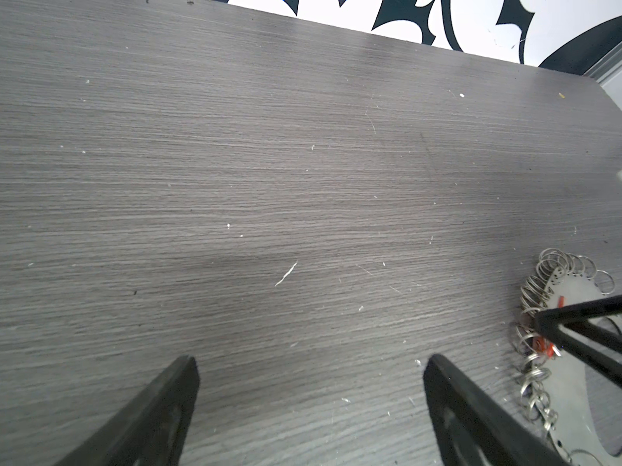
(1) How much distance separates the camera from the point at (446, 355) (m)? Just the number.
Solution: 0.203
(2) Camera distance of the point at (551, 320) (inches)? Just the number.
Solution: 8.1
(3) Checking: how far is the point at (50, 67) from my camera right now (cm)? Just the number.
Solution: 21.7
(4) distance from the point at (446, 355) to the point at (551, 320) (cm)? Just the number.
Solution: 8.7
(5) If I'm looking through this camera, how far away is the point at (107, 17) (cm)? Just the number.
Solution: 25.9
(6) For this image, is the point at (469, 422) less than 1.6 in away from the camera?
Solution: nope
